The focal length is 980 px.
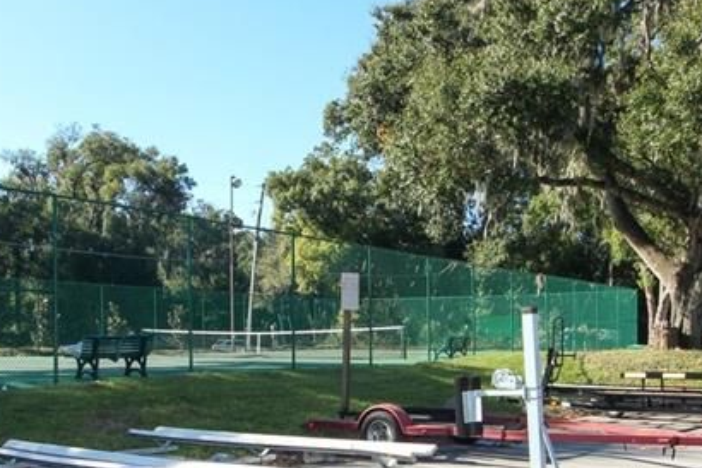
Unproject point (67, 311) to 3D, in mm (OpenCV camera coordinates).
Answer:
(-4978, 1369, 17090)

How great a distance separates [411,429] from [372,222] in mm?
38157

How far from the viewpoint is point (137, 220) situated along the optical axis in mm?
20851

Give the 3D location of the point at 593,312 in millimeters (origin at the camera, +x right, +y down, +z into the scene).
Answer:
(8873, 2952, 36165)

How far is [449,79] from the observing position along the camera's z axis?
23850 millimetres

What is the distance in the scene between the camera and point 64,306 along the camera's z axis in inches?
671

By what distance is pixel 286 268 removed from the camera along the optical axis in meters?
24.7

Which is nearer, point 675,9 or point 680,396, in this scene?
point 680,396

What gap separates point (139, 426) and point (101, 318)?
5003mm

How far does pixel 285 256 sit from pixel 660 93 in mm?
9398

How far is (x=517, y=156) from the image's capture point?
2396 cm

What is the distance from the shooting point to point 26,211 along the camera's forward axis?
101ft

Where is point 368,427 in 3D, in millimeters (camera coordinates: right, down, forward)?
(223, 2449, 12202)

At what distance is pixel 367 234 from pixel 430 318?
2292 cm

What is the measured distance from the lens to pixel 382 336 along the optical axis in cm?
2565

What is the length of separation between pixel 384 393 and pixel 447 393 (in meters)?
2.82

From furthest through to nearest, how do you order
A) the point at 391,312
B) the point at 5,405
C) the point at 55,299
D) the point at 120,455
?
the point at 391,312 → the point at 55,299 → the point at 5,405 → the point at 120,455

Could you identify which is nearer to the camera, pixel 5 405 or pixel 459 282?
pixel 5 405

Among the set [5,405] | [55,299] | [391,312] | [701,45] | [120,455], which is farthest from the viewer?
[391,312]

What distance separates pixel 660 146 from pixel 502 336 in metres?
11.8

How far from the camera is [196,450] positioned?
12.0 metres

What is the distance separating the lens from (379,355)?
2565cm

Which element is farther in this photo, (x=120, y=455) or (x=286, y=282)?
(x=286, y=282)
